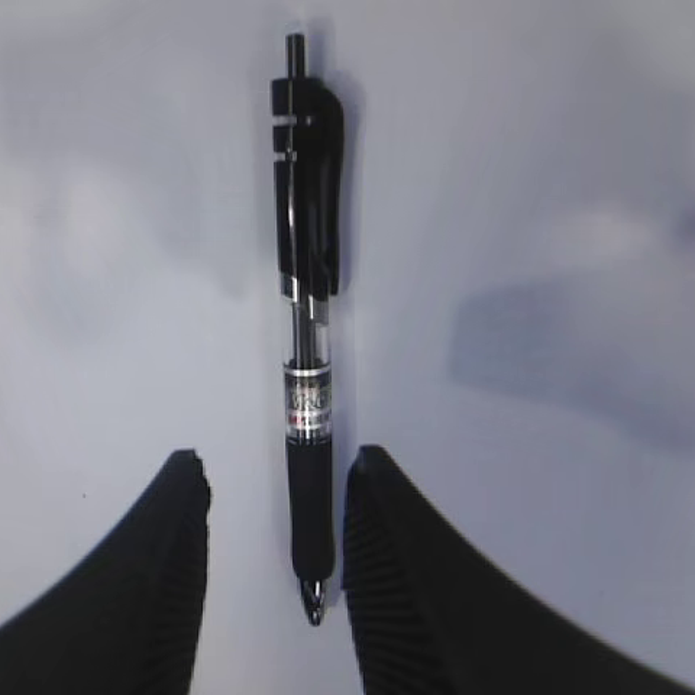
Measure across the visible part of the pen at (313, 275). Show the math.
Physical size ≈ 13.5 cm
Opposite edges: (304, 36), (326, 580)
Apparent size = √((326 - 304)² + (580 - 36)²) = 544 px
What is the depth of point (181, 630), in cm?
9.3
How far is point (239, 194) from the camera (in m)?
0.17
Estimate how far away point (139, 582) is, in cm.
7.8
